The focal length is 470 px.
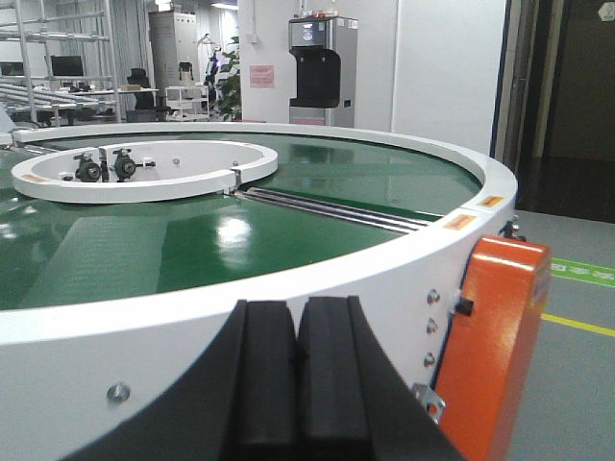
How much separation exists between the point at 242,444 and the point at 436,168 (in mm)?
1229

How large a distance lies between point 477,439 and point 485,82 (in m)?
3.280

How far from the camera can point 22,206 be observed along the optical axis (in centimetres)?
89.8

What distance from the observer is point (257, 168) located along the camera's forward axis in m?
1.078

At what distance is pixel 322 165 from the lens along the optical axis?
1302 mm

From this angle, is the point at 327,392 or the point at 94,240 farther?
the point at 94,240

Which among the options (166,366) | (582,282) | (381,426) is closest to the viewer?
(381,426)

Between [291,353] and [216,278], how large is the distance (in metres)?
0.510

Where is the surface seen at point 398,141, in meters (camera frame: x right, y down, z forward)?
(0.325, -0.230, 1.575)

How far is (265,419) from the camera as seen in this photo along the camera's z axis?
8.5 centimetres

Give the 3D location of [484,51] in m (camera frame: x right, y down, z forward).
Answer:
(1.299, -1.127, 3.374)

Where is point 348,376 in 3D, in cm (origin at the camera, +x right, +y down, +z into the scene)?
(0.9, 3.2, 9.4)

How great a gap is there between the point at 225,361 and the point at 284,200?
85.8cm

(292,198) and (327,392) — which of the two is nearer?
(327,392)

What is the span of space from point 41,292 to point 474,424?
54.4cm

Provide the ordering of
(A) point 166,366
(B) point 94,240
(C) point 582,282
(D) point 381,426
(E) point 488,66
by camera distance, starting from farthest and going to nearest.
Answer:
(E) point 488,66 > (C) point 582,282 > (B) point 94,240 > (A) point 166,366 > (D) point 381,426

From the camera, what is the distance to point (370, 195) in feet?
3.251

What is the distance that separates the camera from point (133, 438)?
7.5cm

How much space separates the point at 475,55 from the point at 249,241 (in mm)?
3213

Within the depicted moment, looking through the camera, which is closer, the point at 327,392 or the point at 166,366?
the point at 327,392

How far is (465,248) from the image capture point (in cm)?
64.1

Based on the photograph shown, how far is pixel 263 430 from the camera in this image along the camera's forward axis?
0.269ft

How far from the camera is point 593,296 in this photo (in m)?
2.218
